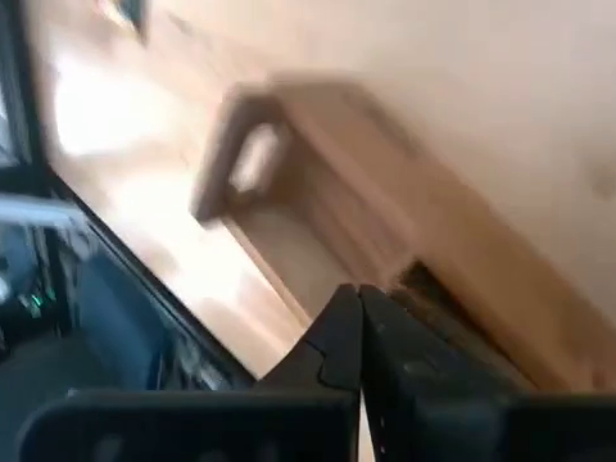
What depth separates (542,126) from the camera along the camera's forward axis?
0.139 meters

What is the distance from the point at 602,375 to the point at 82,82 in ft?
1.424

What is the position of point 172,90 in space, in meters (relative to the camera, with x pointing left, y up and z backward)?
(0.093, 0.097, -0.290)

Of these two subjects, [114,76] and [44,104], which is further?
[44,104]

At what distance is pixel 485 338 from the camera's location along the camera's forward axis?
0.125 metres

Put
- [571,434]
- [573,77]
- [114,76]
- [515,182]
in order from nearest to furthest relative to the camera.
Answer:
[571,434] < [573,77] < [515,182] < [114,76]

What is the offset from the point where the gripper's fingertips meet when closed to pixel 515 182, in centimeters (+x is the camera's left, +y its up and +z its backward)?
(-6.2, 3.6, -4.2)

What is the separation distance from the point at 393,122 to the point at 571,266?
0.090 meters

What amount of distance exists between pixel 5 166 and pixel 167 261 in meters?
0.294

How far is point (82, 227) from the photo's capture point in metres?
0.489

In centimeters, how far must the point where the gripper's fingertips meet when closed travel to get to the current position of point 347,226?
8.7

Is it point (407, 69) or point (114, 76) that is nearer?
point (407, 69)

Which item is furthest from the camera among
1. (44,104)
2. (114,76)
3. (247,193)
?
(44,104)

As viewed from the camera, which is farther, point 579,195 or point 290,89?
point 290,89

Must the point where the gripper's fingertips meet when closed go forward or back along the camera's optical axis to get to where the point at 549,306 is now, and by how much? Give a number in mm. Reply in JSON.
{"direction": "forward", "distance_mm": 24}

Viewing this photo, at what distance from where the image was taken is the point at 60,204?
498 millimetres

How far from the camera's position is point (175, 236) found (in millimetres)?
352

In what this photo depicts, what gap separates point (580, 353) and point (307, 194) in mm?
128

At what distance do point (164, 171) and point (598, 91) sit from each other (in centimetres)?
28.9

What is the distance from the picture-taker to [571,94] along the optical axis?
0.428 ft

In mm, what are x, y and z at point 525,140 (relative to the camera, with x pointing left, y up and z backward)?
(-77, 32, -144)

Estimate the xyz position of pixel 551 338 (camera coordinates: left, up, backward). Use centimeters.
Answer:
(-7.3, -3.2, -12.2)

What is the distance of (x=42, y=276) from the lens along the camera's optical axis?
630 mm

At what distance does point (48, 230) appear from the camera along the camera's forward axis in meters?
0.573

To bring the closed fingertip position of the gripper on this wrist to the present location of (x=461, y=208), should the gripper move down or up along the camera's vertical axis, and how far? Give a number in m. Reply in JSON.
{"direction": "up", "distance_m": 0.027}

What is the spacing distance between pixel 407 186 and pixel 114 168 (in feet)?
1.082

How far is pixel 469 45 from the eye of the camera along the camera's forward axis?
0.485ft
